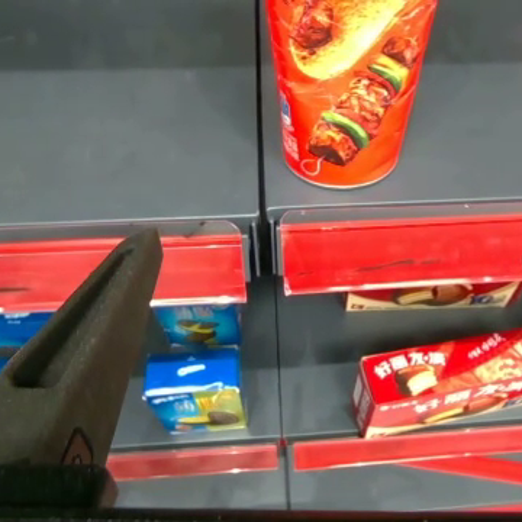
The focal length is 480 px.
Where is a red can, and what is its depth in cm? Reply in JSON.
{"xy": [348, 42], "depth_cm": 18.3}
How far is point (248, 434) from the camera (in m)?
0.50
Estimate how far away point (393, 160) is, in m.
0.24
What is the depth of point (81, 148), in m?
0.26
